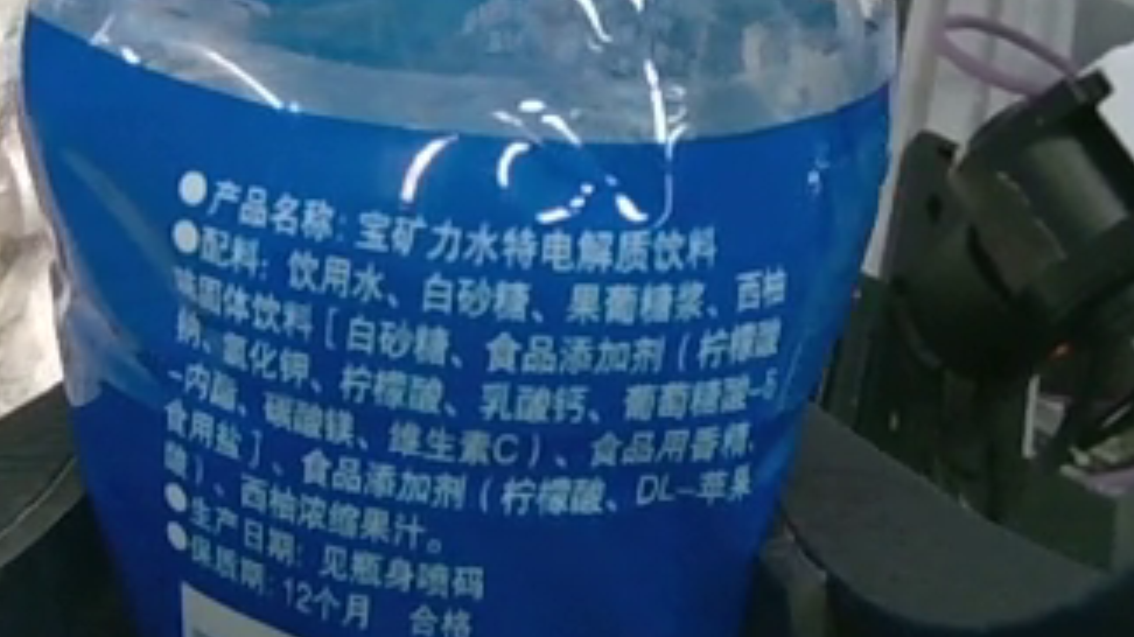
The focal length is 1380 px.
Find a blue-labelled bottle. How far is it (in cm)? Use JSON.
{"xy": [460, 54], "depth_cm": 7.4}
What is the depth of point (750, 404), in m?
0.081
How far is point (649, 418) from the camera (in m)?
0.077
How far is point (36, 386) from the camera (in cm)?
47.0
